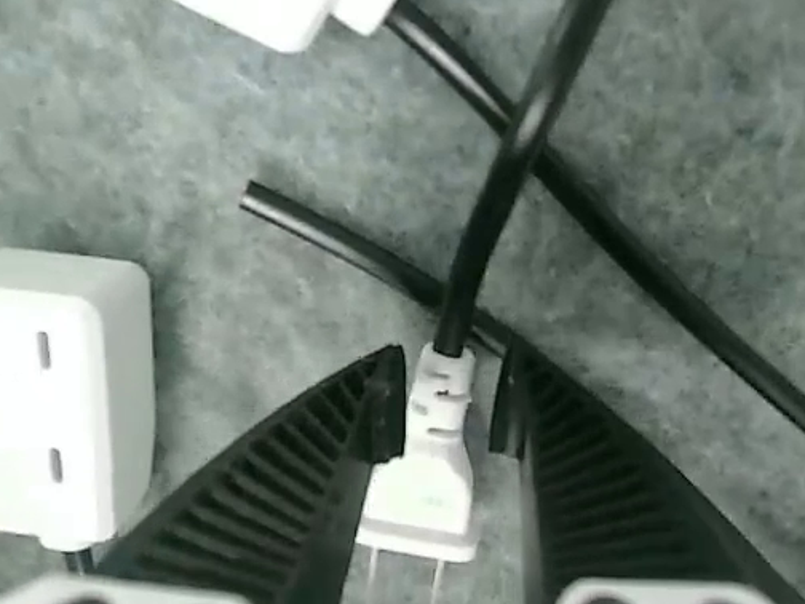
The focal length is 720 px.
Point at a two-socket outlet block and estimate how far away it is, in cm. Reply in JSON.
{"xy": [39, 385], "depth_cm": 11.7}
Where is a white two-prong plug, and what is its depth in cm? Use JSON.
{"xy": [419, 489], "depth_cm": 13.1}
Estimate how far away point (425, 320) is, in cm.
13.2
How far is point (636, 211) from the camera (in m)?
0.123
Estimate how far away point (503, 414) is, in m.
0.115
